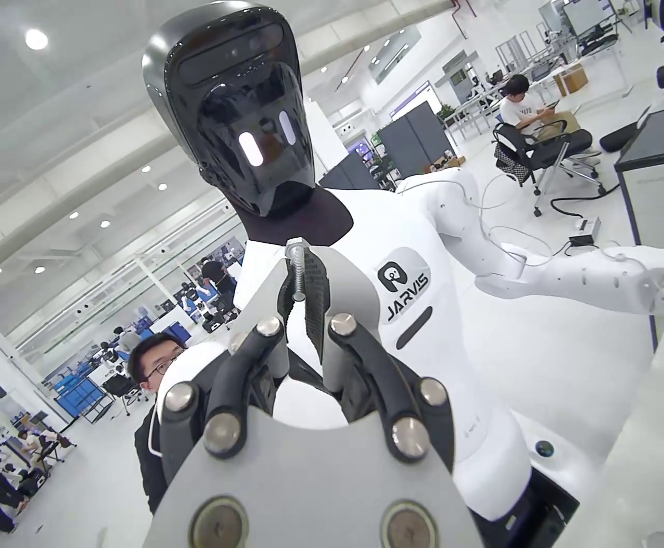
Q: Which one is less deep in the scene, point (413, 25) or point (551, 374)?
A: Point (551, 374) sits closer.
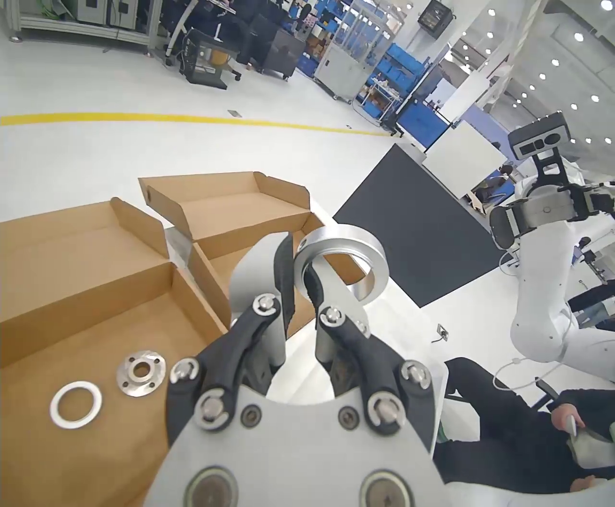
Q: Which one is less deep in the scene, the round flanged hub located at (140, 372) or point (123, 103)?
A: The round flanged hub located at (140, 372) sits closer.
